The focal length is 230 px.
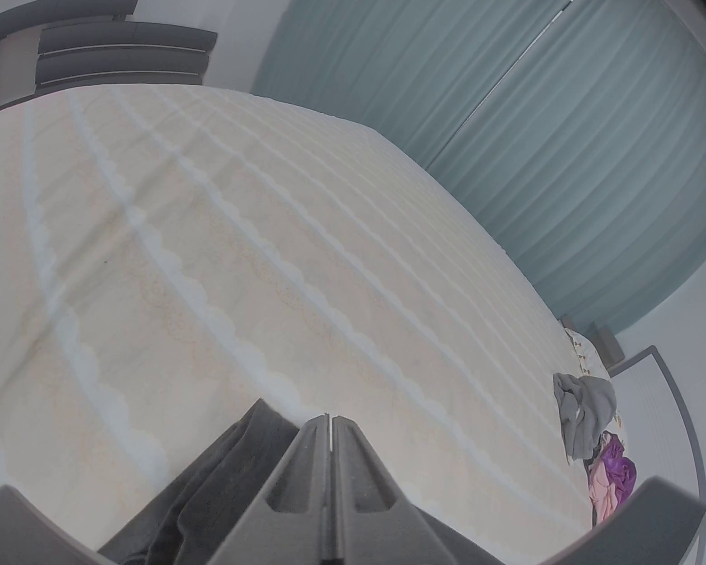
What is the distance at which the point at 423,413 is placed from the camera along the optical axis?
173 mm

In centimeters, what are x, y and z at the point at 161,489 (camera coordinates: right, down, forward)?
(-8.5, 9.2, 6.0)

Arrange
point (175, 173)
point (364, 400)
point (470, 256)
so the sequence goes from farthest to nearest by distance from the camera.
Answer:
point (470, 256)
point (175, 173)
point (364, 400)

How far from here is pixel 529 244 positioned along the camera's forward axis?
122.7 centimetres

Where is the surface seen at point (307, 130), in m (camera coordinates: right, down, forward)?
(-0.096, -0.348, 0.480)

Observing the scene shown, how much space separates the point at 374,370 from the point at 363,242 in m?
0.16

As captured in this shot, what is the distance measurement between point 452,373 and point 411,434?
0.09m

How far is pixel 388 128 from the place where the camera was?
132.9cm

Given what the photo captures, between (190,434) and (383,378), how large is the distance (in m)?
0.14

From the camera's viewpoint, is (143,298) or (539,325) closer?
(143,298)

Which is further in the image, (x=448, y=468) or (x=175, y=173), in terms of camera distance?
(x=175, y=173)

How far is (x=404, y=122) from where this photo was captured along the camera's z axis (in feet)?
4.17

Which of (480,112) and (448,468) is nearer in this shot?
(448,468)

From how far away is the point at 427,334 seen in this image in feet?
0.79

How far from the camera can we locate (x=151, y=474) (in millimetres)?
61

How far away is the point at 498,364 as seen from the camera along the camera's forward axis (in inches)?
11.83

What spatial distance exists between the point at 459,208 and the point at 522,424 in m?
0.87

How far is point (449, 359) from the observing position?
0.779ft

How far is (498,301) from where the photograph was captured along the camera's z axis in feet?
1.54

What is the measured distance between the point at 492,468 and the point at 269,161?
17.50 inches

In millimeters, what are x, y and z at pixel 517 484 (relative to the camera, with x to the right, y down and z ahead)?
(196, 223, 179)

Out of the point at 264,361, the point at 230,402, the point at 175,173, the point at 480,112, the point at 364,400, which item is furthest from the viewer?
the point at 480,112

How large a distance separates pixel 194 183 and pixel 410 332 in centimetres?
25.5
